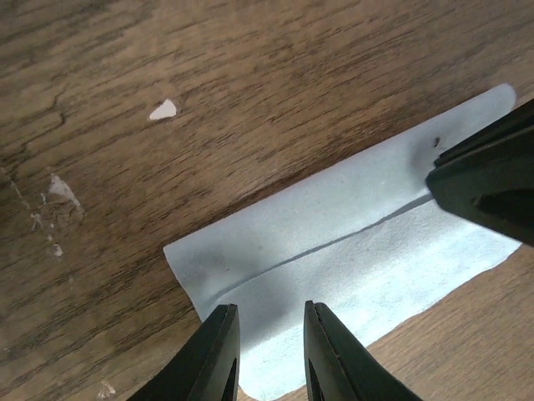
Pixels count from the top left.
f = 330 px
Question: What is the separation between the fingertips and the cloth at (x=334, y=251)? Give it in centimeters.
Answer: 3.4 cm

